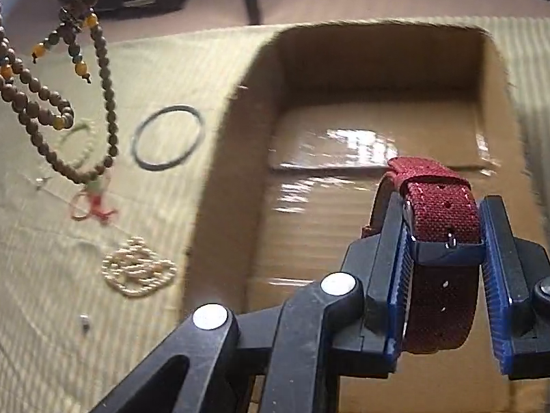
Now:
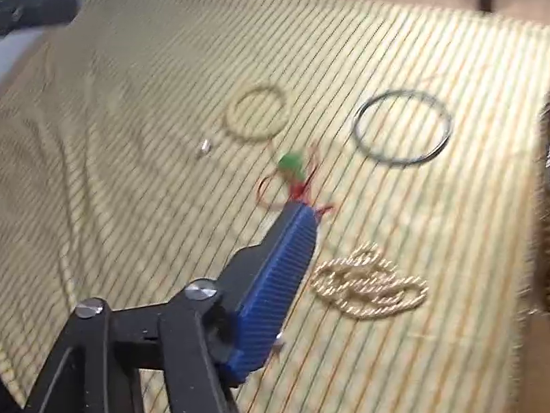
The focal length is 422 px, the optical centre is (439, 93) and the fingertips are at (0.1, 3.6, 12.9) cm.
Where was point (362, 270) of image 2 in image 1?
[132, 257]
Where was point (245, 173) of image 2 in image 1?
[65, 196]
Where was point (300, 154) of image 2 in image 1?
[98, 173]
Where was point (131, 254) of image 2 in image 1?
[1, 277]
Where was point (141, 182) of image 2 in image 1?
[5, 219]
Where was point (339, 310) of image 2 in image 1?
[121, 292]
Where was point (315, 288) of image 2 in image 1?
[104, 277]
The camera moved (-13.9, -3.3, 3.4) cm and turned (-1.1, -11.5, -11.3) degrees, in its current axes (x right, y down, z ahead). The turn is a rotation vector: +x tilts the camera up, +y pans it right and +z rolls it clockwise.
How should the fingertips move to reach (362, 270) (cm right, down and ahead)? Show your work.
In image 1: (132, 257)
Lens distortion: too large to triangulate
Depth by eye ≈ 23.0 cm
Right of the camera ≈ -4.5 cm
Down from the camera ≈ 10.4 cm
Offset = (right, down, depth) - fingertips = (-4.5, 10.4, 23.0) - (0.1, 3.6, 12.9) = (-4.6, 6.8, 10.1) cm
Between the fingers? no
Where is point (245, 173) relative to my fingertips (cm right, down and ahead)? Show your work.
In image 1: (65, 196)
Lens distortion: too large to triangulate
Depth by eye ≈ 27.2 cm
Right of the camera ≈ -13.7 cm
Down from the camera ≈ 5.6 cm
Offset = (right, down, depth) - fingertips = (-13.7, 5.6, 27.2) - (0.1, 3.6, 12.9) = (-13.8, 2.0, 14.3) cm
Between the fingers? no
